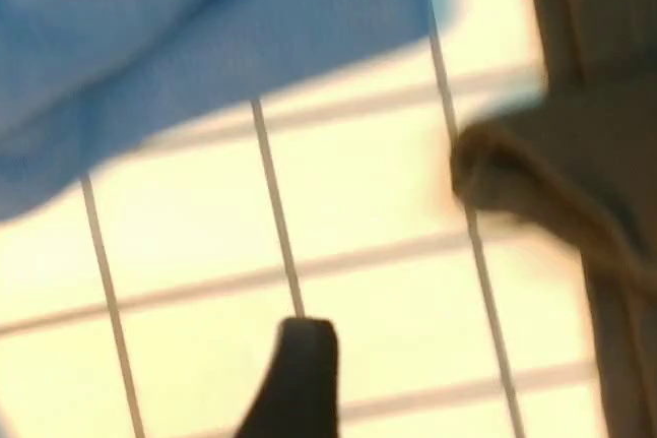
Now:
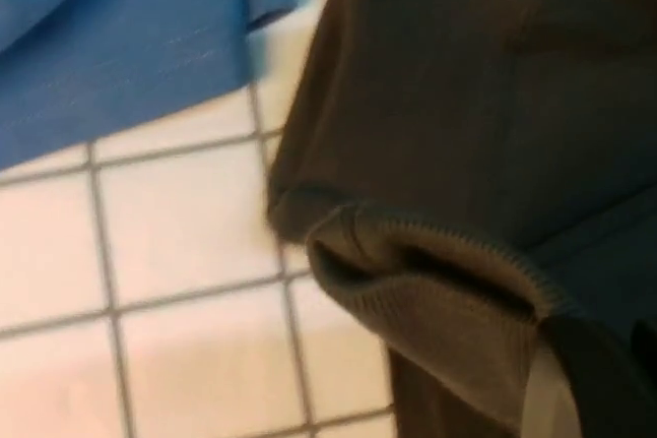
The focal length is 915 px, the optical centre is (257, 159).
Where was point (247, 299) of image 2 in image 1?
[427, 265]
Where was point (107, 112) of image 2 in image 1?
[276, 70]
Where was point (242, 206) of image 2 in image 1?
[425, 169]
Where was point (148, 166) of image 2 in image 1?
[320, 124]
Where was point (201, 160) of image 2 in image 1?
[378, 117]
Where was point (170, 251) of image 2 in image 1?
[345, 215]
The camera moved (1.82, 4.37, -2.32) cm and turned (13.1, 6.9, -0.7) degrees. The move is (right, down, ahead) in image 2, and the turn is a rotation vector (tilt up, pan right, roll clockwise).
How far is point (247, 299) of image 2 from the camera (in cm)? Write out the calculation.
Match in image 1: (427, 265)
Lens distortion: small
Without the rotation = (427, 265) rotated by (-13.1, -6.9, 0.7) degrees = (318, 485)
Shift in y = 485 - 299 = 186 px
Pixels from centre = 485 - 159 = 326 px
Depth = (focal length * move down - pixels from centre * move ahead) / shift = (915 * 4.37 - 326 * (-2.32)) / 186 = (3998.55 - (-756.32)) / 186 = 4754.87 / 186 = 25.6 cm
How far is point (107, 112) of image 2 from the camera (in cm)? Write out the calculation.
Match in image 1: (276, 70)
Lens distortion: small
Without the rotation = (276, 70) rotated by (-13.1, -6.9, 0.7) degrees = (165, 280)
Shift in y = 280 - 112 = 168 px
Pixels from centre = 280 - 159 = 121 px
Depth = (focal length * move down - pixels from centre * move ahead) / shift = (915 * 4.37 - 121 * (-2.32)) / 168 = (3998.55 - (-280.72)) / 168 = 4279.27 / 168 = 25.5 cm
